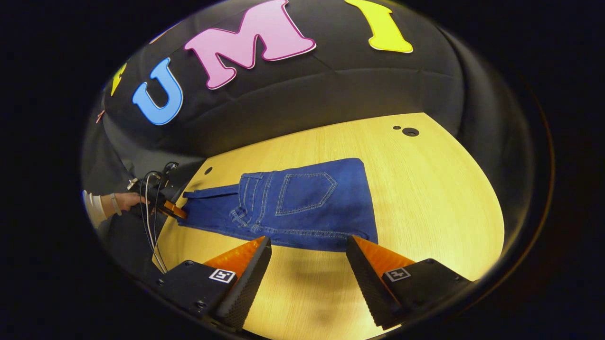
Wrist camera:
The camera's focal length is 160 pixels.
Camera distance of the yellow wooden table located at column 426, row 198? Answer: It's roughly 0.214 meters from the lens.
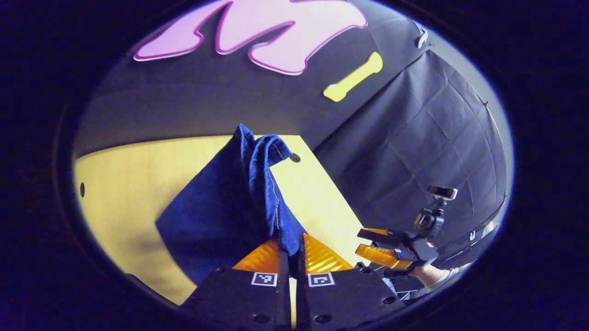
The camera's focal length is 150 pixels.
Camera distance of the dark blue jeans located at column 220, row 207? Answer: It's roughly 0.140 meters from the lens.
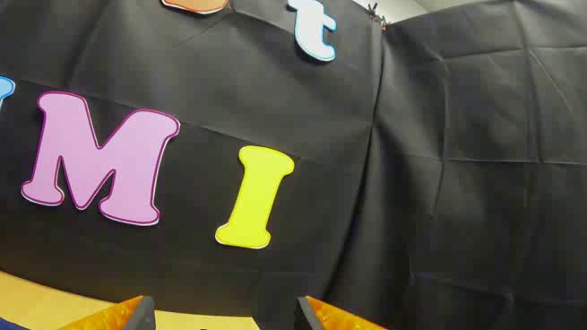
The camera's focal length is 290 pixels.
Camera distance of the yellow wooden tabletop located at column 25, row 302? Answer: It's roughly 0.371 meters from the lens.
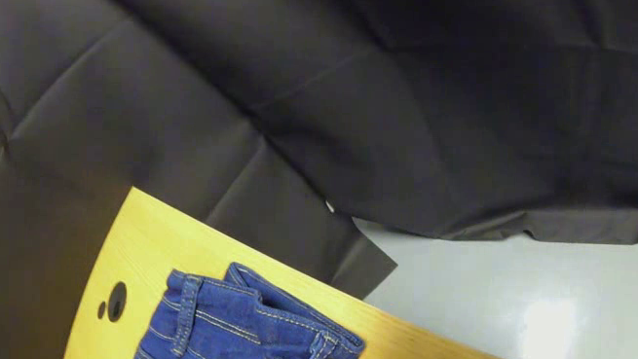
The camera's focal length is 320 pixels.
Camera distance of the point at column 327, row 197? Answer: It's roughly 0.713 meters from the lens.
